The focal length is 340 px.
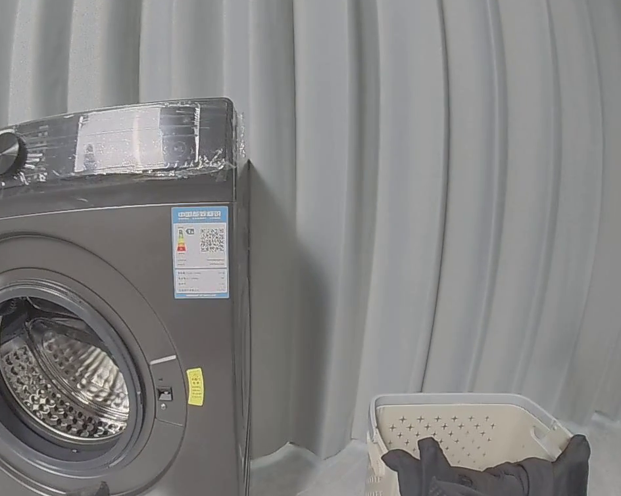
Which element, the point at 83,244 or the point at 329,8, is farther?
the point at 329,8

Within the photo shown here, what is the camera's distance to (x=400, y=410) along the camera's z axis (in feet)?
2.17

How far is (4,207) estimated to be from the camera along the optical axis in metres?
0.35

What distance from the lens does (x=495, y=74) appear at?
839mm

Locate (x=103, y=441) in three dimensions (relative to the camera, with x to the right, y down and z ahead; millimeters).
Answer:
(-360, 331, 465)

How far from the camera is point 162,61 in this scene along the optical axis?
0.81m

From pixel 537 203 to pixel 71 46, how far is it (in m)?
1.38

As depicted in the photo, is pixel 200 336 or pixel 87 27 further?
pixel 87 27

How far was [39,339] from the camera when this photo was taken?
1.930 feet

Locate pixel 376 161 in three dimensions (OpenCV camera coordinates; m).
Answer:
(0.175, -0.229, 0.913)

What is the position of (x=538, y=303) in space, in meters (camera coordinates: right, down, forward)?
(0.689, 0.138, 0.934)

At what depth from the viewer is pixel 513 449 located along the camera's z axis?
0.64 metres

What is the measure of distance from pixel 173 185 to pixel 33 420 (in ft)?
1.68

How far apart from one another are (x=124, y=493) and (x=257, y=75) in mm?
894

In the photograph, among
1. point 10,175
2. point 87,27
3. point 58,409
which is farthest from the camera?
point 87,27

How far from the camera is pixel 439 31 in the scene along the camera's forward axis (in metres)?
0.80

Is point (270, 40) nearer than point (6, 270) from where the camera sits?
No

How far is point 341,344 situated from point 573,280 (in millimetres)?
785

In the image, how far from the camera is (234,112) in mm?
403

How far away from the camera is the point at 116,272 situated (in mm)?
385

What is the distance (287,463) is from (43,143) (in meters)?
0.99

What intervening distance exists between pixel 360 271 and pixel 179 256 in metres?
0.59

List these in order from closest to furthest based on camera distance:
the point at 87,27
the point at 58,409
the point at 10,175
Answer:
the point at 10,175
the point at 58,409
the point at 87,27
